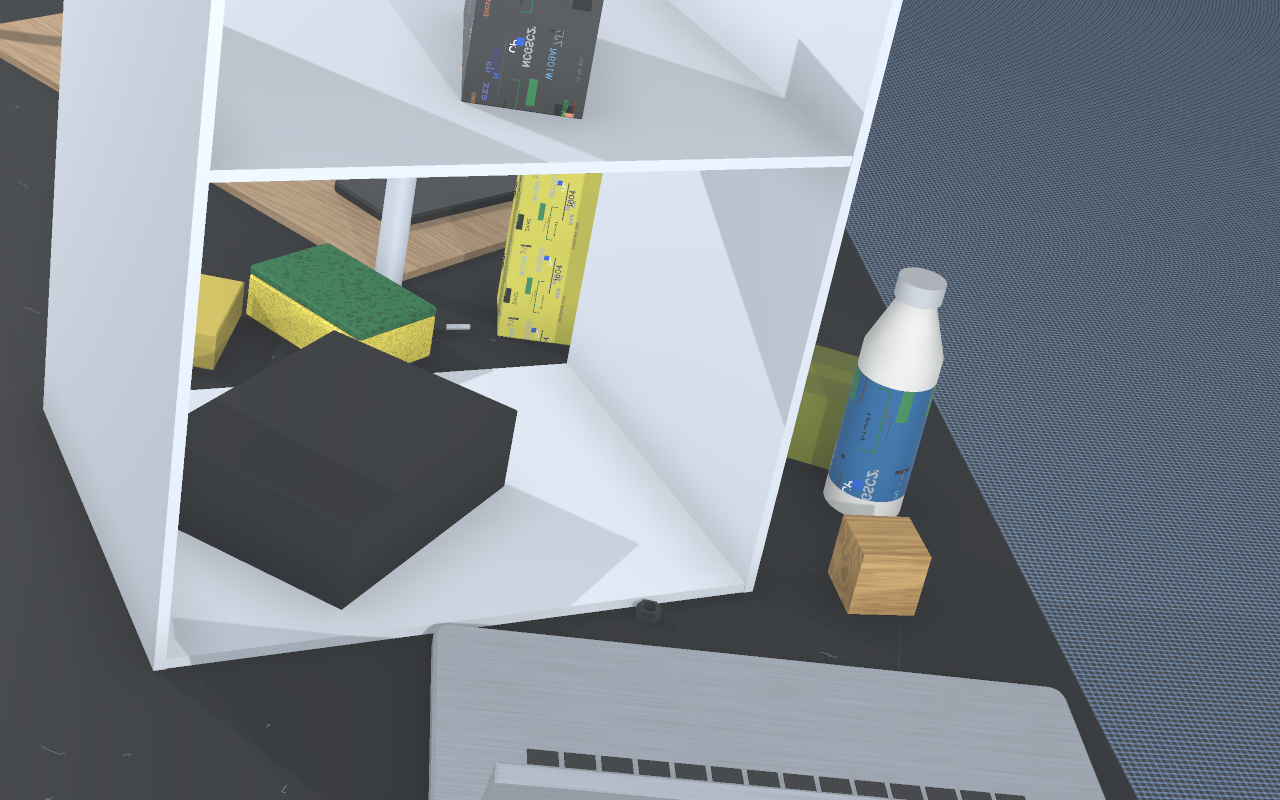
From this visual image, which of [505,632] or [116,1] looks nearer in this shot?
[116,1]

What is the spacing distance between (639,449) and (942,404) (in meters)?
2.156

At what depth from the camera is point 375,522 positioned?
113.5cm

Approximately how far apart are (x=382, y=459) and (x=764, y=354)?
22.4cm

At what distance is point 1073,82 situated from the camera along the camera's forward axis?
499.4 cm

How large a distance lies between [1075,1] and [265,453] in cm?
475.5

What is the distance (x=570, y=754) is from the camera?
105.8cm

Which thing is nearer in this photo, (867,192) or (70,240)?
(70,240)

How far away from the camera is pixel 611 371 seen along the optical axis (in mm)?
1370

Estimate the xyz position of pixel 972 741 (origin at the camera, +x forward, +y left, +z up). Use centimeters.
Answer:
(113.1, -17.9, -18.4)

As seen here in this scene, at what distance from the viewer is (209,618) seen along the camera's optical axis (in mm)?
1112

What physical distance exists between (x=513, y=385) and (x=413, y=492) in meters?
0.237

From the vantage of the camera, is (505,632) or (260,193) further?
(260,193)

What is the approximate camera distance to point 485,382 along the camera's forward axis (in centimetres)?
138.5

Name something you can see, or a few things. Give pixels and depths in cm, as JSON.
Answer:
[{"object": "block", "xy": [879, 565], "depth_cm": 122.4}, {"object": "nut", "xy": [648, 611], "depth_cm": 119.0}]

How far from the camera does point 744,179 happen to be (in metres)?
1.202

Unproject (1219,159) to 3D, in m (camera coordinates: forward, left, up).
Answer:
(4.713, -1.302, 0.540)

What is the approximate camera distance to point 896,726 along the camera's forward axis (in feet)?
3.709
